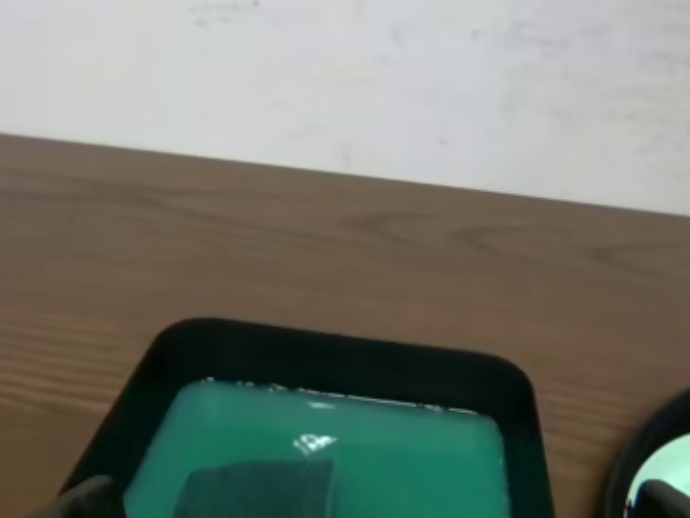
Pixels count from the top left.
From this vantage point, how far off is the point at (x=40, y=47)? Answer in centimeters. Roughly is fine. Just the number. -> 56
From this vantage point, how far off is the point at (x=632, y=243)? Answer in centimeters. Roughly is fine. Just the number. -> 53
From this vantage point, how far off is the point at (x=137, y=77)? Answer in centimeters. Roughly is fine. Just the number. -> 56
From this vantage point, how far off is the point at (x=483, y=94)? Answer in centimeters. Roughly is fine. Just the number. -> 54
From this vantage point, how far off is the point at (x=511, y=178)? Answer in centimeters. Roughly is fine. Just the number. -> 58
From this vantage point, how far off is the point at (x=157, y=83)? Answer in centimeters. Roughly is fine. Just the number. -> 56
